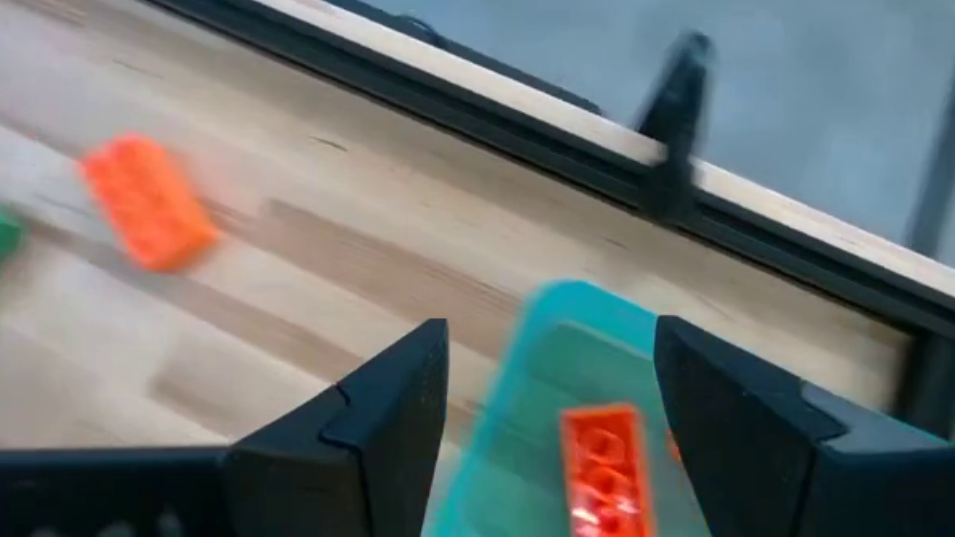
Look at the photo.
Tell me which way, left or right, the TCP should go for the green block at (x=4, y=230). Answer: left
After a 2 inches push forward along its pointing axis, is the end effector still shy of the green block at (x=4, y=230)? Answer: yes
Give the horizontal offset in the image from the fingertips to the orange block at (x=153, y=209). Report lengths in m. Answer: 0.184 meters to the left
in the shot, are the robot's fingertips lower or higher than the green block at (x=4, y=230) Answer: lower
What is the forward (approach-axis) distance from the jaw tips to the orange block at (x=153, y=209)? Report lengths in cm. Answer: 14.6 centimeters
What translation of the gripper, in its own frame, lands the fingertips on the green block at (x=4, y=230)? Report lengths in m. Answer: 0.260 meters to the left, 0.026 meters down, 0.145 meters forward
